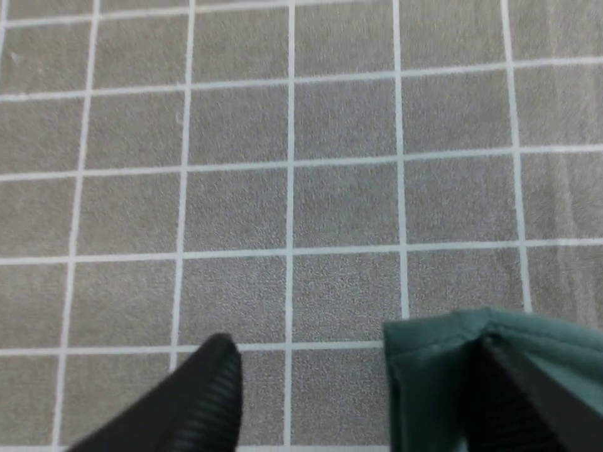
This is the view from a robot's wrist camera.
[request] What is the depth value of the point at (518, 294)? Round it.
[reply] Roughly 9 inches
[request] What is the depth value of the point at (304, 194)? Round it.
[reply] Roughly 10 inches
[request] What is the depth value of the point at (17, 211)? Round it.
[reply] Roughly 11 inches
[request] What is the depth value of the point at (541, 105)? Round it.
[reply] Roughly 9 inches
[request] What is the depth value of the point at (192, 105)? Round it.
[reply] Roughly 11 inches
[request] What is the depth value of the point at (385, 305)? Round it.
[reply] Roughly 9 inches
